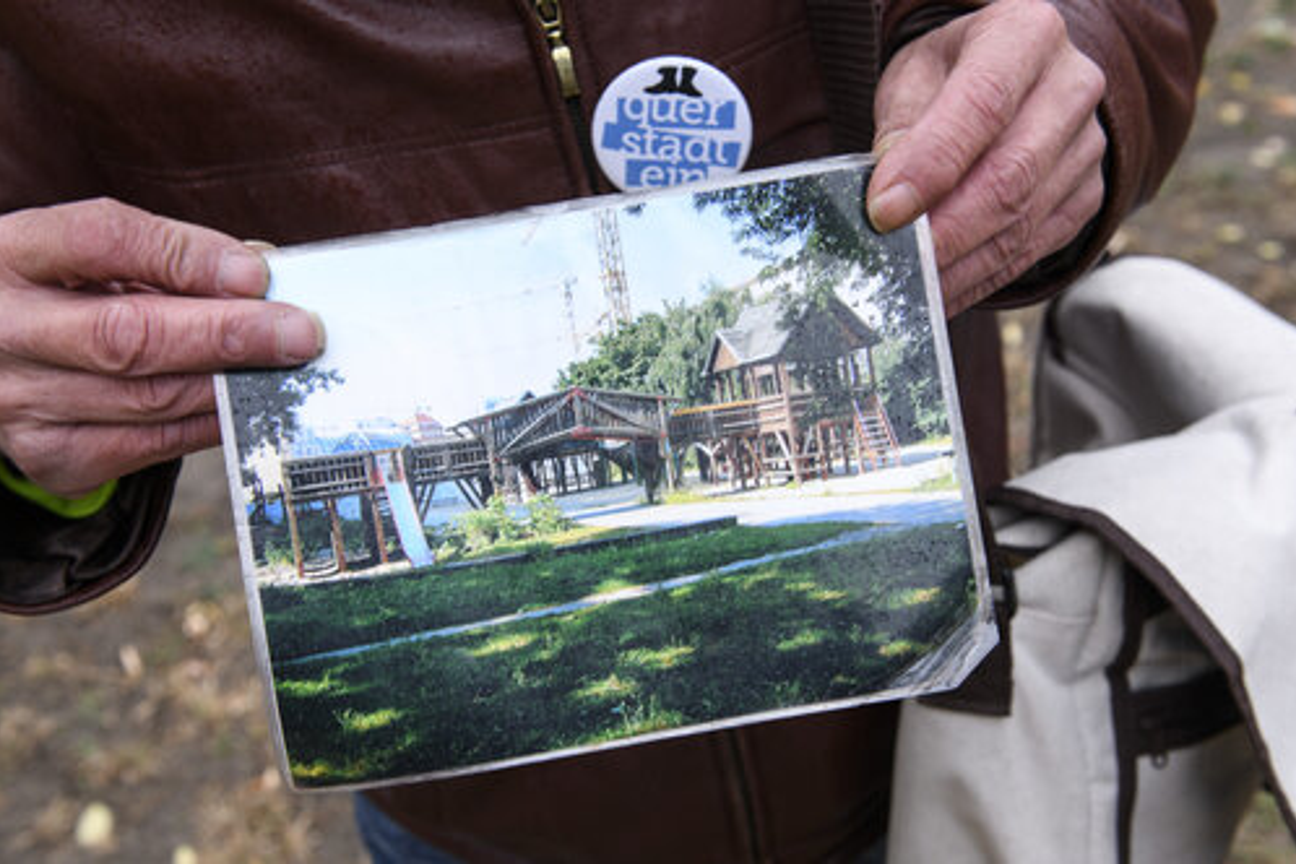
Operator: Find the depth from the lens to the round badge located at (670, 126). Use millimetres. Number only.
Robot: 465
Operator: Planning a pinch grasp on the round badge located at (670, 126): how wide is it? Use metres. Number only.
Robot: 0.051
